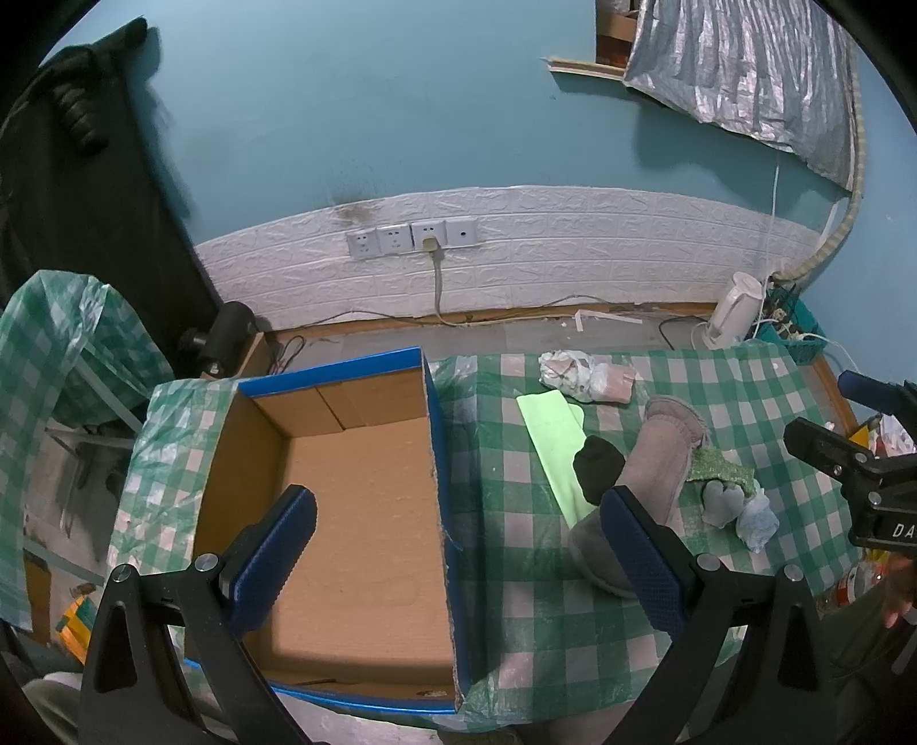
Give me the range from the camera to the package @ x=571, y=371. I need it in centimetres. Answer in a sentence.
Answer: The distance from the camera to the package @ x=571, y=371 is 38.6 cm.
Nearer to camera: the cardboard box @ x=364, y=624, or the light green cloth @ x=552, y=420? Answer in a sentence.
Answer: In the depth comparison of the cardboard box @ x=364, y=624 and the light green cloth @ x=552, y=420, the closer one is the cardboard box.
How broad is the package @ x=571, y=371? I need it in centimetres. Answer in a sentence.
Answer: The span of the package @ x=571, y=371 from edge to edge is 5.6 cm.
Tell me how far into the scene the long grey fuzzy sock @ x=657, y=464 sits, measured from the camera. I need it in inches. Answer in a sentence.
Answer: The distance between the lens and the long grey fuzzy sock @ x=657, y=464 is 11.7 in.
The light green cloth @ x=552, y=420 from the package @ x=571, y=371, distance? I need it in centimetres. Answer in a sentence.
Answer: Taking depth into account, the light green cloth @ x=552, y=420 and the package @ x=571, y=371 are 6.1 cm apart.
